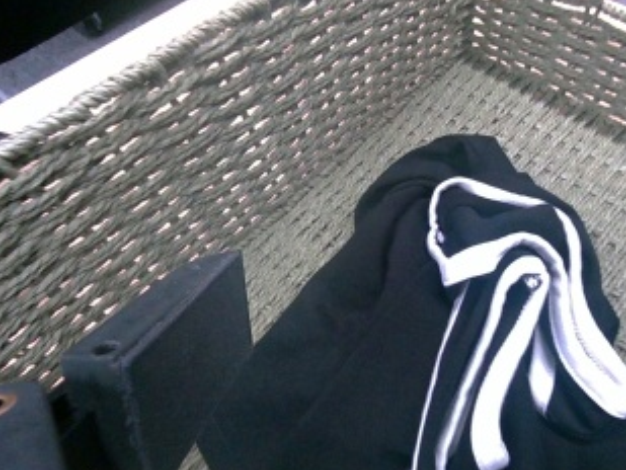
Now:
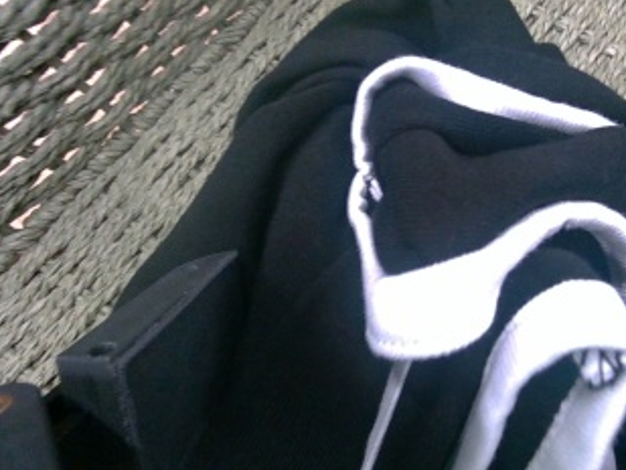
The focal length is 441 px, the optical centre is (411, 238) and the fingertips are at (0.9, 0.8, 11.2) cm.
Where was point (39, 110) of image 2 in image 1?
[254, 193]
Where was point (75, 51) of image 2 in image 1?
[278, 164]
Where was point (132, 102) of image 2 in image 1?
[291, 191]
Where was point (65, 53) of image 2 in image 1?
[273, 165]
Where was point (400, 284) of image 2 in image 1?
[455, 257]
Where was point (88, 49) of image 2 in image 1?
[283, 163]
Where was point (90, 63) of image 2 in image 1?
[281, 170]
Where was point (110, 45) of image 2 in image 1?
[292, 161]
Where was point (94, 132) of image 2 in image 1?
[269, 207]
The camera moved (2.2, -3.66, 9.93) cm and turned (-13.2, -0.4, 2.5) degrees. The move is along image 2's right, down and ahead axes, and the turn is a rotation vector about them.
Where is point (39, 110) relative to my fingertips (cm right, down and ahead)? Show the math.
Match in image 1: (254, 193)
Lens distortion: small
Without the rotation = (254, 193) rotated by (13.2, 0.4, -2.5) degrees = (245, 94)
Disparity in x = 245 - 39 = 206 px
Pixels from centre = 245 - 411 = -166 px
Depth = (focal length * move right - pixels from centre * move ahead) / disparity = (441 * 2.2 - (-166) * 9.93) / 206 = (970.2 - (-1648.38)) / 206 = 2618.58 / 206 = 12.7 cm
Right of the camera = (x - centre x) * depth / focal length = (39 - 411) * 12.7 / 441 = -10.7 cm
Down from the camera = (y - centre y) * depth / focal length = (110 - 238) * 12.7 / 441 = -3.7 cm
Offset = (right, down, depth) - fingertips = (-10.7, -3.7, 12.7) - (0.9, 0.8, 11.2) = (-11.6, -4.5, 1.5) cm
Between the fingers? no
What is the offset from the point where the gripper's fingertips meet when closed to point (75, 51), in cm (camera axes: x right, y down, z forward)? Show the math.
Match in image 1: (278, 164)
Lens distortion: small
Without the rotation = (278, 164) rotated by (13.2, 0.4, -2.5) degrees = (267, 60)
Disparity in x = 267 - 75 = 192 px
Pixels from centre = 267 - 411 = -144 px
Depth = (focal length * move right - pixels from centre * move ahead) / disparity = (441 * 2.2 - (-144) * 9.93) / 192 = (970.2 - (-1429.92)) / 192 = 2400.12 / 192 = 12.5 cm
Right of the camera = (x - centre x) * depth / focal length = (75 - 411) * 12.5 / 441 = -9.5 cm
Down from the camera = (y - centre y) * depth / focal length = (51 - 238) * 12.5 / 441 = -5.3 cm
Offset = (right, down, depth) - fingertips = (-9.5, -5.3, 12.5) - (0.9, 0.8, 11.2) = (-10.4, -6.1, 1.3) cm
Between the fingers? no
